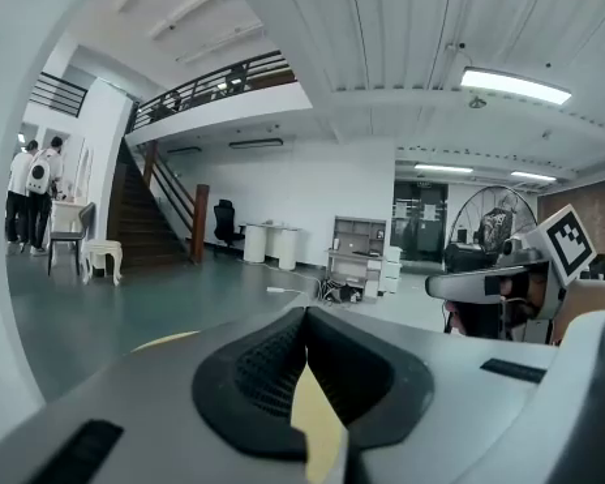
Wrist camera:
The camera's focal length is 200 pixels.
[request] Does point (432, 86) or point (343, 136) sit farther from the camera?
[reply] point (343, 136)
[request] Depth estimate for point (347, 262), please. (Unit: m) Number only.
[reply] 3.45
[request] Range to point (282, 76)? (Unit: m) Number only.
[reply] 2.58
[request] Which lies at the greater depth: point (343, 260) or point (146, 240)?
[reply] point (343, 260)
[request] Please report the distance between the lens and point (420, 291). (Unit: m) Number only.
[reply] 3.58
